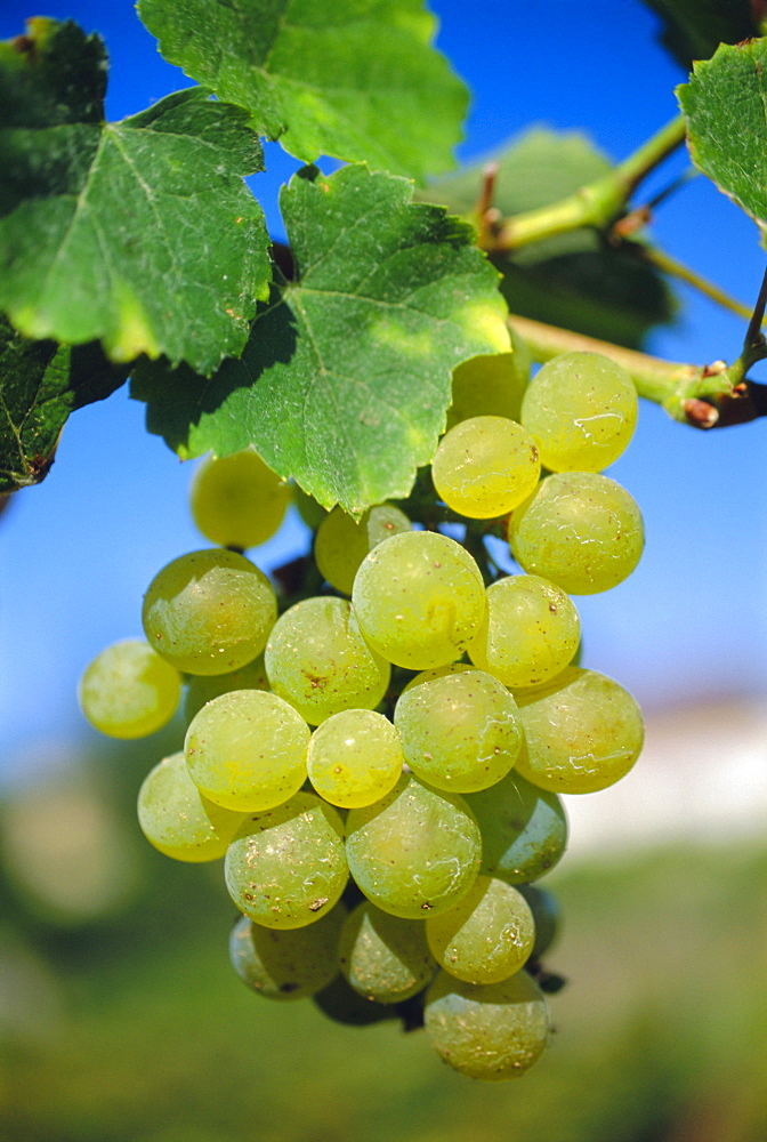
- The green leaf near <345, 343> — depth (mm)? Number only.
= 129
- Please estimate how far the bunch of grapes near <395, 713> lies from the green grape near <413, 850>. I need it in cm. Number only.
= 1.7
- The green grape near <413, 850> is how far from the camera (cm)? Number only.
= 11.9
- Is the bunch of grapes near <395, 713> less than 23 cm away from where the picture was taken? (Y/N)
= Y
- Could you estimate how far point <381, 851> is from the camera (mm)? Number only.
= 121
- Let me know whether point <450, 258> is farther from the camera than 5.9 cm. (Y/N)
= Y
